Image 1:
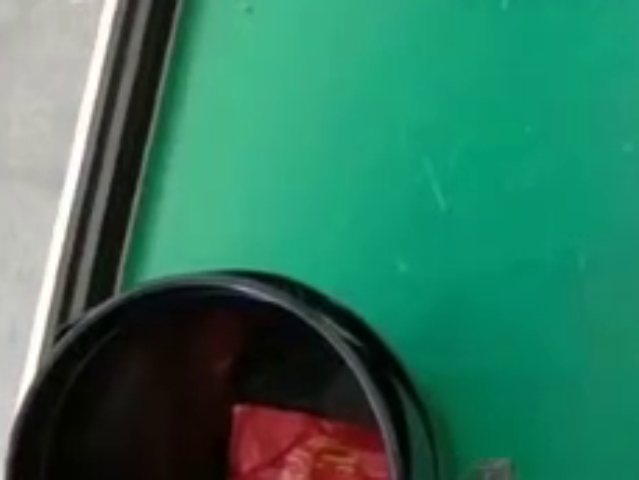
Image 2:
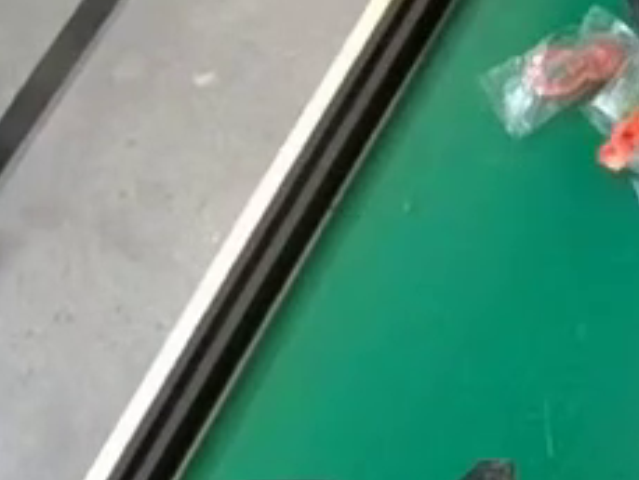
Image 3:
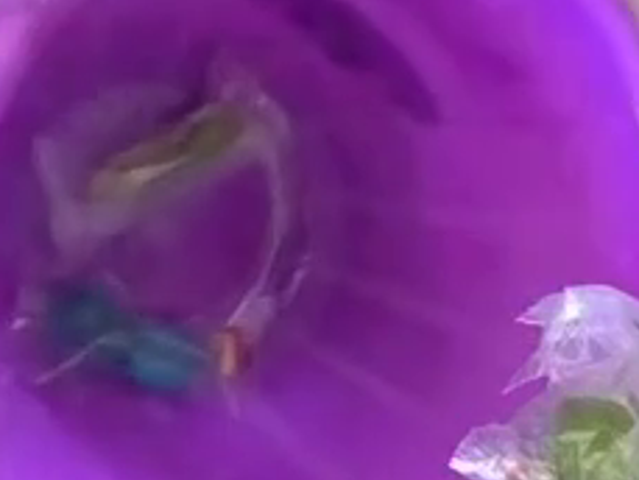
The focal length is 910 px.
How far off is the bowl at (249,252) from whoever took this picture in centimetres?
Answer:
That's 29.1 cm.
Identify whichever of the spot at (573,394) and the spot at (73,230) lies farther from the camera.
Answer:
The spot at (73,230) is more distant.
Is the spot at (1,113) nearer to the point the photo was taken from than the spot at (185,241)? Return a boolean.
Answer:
true
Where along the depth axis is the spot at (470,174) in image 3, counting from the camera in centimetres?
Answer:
24.6 cm, roughly.
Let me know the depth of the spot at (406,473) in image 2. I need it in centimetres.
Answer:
Maybe 40.4 cm.
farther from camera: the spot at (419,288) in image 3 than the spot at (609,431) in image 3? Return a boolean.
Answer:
true
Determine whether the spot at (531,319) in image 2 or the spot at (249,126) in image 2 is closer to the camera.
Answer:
The spot at (531,319) in image 2 is closest.
